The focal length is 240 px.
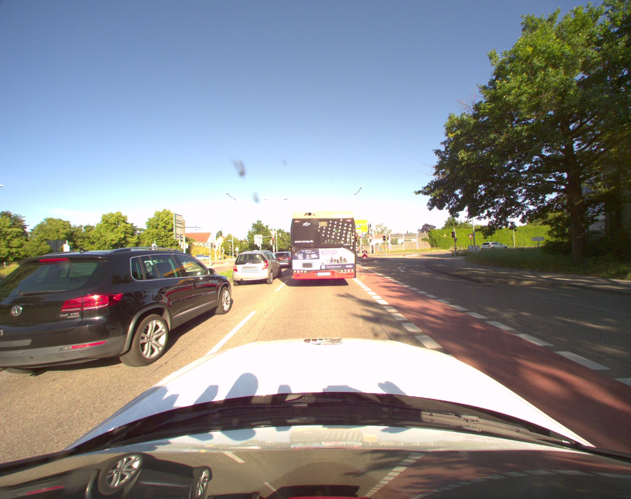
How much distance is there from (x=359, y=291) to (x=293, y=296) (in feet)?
7.83

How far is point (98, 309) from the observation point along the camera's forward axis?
2.83m

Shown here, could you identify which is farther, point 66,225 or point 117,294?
point 66,225

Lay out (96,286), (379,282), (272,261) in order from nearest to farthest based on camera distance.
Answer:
1. (96,286)
2. (379,282)
3. (272,261)

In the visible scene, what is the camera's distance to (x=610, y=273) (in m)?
9.20

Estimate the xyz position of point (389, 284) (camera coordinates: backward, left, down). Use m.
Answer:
(-9.99, -2.94, 1.51)

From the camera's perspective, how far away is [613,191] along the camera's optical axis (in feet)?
44.8

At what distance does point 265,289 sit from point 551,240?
56.2ft

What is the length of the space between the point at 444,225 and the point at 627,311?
73160 millimetres

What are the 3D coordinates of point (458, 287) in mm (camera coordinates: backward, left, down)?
(-8928, -5238, 1485)

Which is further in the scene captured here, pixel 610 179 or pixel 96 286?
pixel 610 179

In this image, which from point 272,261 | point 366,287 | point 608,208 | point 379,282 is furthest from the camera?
point 608,208

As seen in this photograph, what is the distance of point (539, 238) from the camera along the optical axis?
32.5 meters

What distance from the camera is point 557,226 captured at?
52.2ft

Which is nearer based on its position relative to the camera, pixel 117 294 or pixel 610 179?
pixel 117 294

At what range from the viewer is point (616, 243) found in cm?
1159

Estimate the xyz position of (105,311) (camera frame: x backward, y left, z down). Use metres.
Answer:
(-2.88, 2.61, 0.77)

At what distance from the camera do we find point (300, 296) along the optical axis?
25.3 feet

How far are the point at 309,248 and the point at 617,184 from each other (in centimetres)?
1791

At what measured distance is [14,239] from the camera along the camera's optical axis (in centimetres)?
5471

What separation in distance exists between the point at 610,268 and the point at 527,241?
72.7 m

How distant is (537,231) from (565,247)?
234ft

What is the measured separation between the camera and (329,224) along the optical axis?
9031 mm
